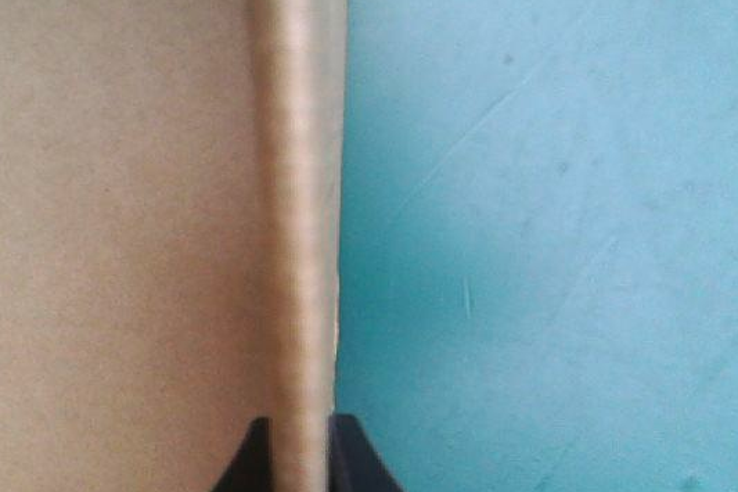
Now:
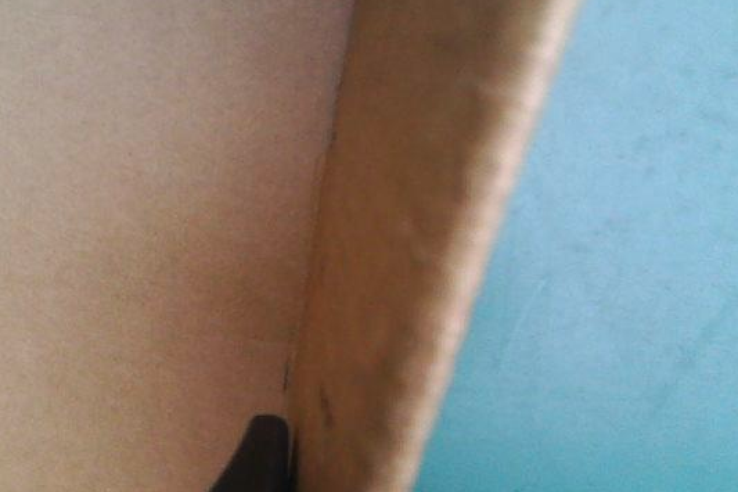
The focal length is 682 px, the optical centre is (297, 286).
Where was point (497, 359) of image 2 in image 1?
[547, 313]
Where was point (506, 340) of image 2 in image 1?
[559, 294]
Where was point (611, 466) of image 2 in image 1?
[649, 438]
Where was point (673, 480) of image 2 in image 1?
[711, 459]
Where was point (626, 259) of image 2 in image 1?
[698, 222]
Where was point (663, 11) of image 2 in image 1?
out of view
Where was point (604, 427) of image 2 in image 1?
[648, 397]
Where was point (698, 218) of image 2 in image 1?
out of view
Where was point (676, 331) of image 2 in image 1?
out of view
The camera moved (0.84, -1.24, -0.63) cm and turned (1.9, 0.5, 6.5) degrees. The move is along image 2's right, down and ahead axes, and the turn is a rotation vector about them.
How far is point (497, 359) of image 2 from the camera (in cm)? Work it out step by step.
Match in image 1: (547, 313)
Lens distortion: small
With the camera's turn undone = (547, 313) rotated by (-1.9, -0.5, -6.5) degrees = (543, 307)
Shift in y = 307 - 359 = -52 px
Pixels from centre = 307 - 286 = 21 px
Depth = (focal length * move down - pixels from centre * move ahead) / shift = (682 * (-1.24) - 21 * (-0.63)) / (-52) = (-845.68 - (-13.23)) / (-52) = -832.45 / (-52) = 16.0 cm
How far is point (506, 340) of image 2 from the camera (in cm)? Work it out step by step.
Match in image 1: (559, 294)
Lens distortion: small
With the camera's turn undone = (559, 294) rotated by (-1.9, -0.5, -6.5) degrees = (553, 287)
Shift in y = 287 - 340 = -53 px
Pixels from centre = 287 - 286 = 1 px
Depth = (focal length * move down - pixels from centre * move ahead) / shift = (682 * (-1.24) - 1 * (-0.63)) / (-53) = (-845.68 - (-0.63)) / (-53) = -845.05 / (-53) = 15.9 cm
